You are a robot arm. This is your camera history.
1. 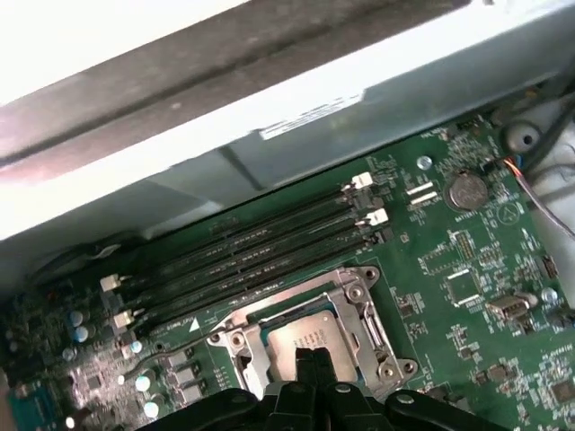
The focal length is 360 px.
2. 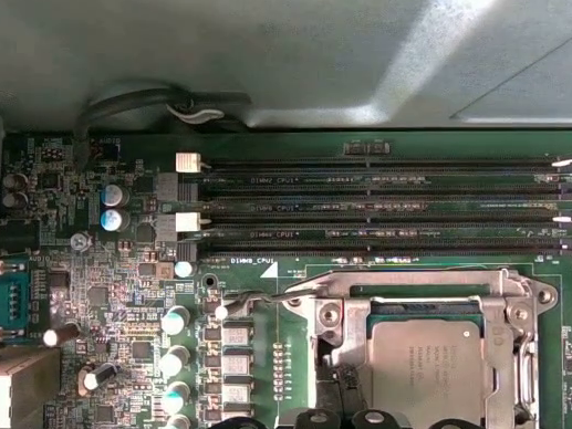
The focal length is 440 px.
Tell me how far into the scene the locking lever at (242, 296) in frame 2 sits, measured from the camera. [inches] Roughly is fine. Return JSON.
{"answer_in": 6}
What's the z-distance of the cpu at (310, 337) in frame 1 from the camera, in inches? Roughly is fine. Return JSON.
{"answer_in": 7}
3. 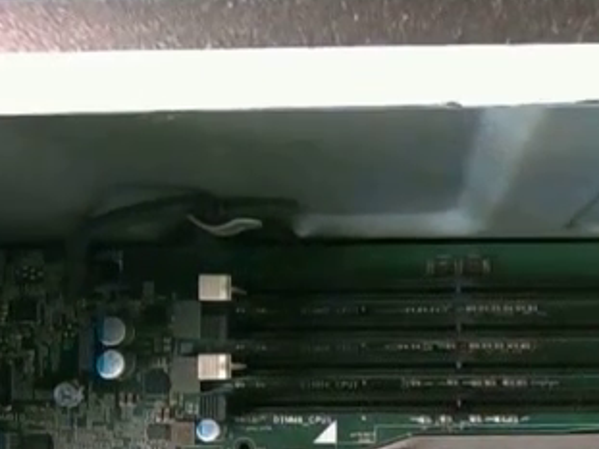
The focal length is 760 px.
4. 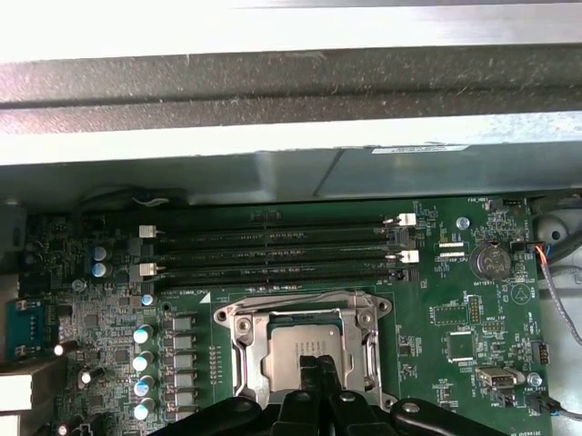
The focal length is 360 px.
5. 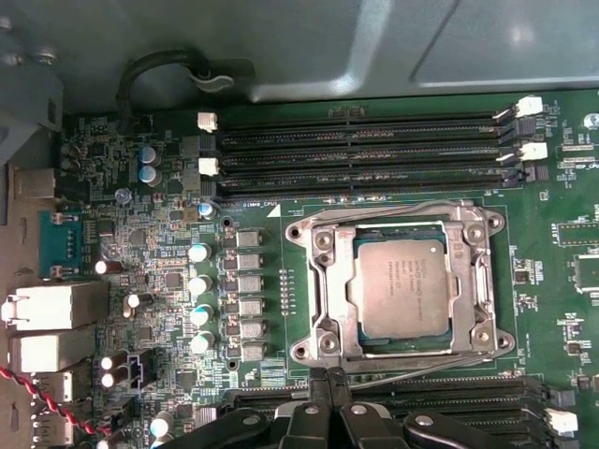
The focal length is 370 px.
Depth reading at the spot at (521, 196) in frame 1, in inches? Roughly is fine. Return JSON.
{"answer_in": 8}
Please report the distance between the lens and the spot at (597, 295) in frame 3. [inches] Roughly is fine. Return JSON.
{"answer_in": 8}
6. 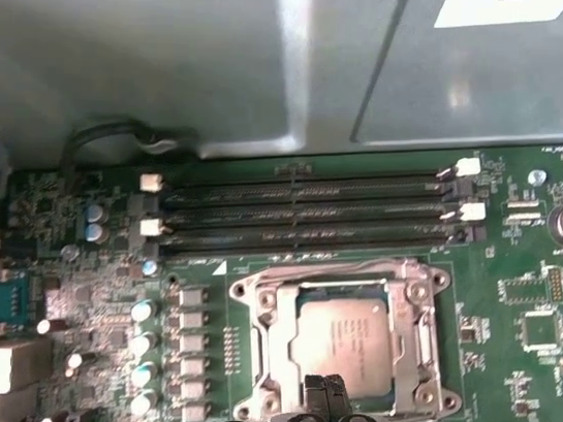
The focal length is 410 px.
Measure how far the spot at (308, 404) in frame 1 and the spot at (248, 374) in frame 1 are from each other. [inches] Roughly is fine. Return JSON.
{"answer_in": 4}
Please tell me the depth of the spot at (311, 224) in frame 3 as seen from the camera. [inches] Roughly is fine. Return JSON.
{"answer_in": 8}
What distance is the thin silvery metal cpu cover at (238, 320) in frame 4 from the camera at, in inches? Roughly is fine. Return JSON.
{"answer_in": 8}
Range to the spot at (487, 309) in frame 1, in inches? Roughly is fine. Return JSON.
{"answer_in": 8}
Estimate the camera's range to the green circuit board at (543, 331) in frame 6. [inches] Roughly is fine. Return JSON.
{"answer_in": 7}
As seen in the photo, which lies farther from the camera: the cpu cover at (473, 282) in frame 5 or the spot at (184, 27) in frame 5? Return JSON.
{"answer": "cpu cover at (473, 282) in frame 5"}
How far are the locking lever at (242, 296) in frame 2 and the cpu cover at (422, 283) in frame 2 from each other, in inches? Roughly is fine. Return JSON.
{"answer_in": 3}
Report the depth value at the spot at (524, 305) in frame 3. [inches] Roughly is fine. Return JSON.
{"answer_in": 8}
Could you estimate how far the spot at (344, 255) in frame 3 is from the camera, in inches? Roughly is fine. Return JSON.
{"answer_in": 8}
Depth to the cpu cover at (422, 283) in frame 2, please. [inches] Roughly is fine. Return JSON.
{"answer_in": 6}
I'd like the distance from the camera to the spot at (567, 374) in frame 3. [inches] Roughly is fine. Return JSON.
{"answer_in": 8}
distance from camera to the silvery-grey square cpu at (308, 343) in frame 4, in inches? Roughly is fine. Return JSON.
{"answer_in": 8}
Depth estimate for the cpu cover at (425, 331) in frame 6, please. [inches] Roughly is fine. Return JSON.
{"answer_in": 7}
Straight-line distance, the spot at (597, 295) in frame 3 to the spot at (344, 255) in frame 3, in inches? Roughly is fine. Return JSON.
{"answer_in": 3}
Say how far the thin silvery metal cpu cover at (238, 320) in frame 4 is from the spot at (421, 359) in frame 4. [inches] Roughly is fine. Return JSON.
{"answer_in": 4}
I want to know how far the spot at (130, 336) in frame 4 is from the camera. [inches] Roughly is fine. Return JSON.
{"answer_in": 8}
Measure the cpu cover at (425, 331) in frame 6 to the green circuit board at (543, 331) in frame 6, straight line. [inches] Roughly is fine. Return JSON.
{"answer_in": 2}
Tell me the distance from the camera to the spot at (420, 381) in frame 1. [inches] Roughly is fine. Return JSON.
{"answer_in": 8}
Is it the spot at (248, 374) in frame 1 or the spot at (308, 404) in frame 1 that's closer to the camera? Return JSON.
{"answer": "spot at (308, 404) in frame 1"}
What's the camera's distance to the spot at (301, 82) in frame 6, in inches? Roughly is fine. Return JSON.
{"answer_in": 5}
